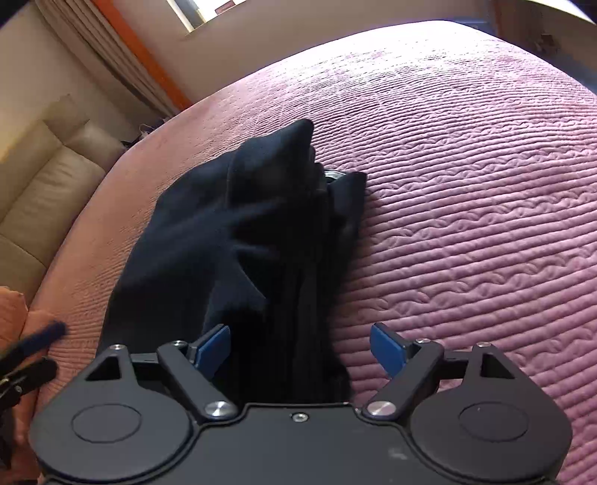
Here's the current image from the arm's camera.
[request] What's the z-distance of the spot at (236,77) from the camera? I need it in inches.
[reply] 66.4 in
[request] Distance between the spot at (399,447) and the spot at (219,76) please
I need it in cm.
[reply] 226.5 cm
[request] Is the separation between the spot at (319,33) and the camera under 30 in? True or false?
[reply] false
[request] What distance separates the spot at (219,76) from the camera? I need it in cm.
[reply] 168.0 cm
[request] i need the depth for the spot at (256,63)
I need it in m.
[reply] 1.603 m
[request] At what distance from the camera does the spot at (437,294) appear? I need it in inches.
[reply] 8.3 in
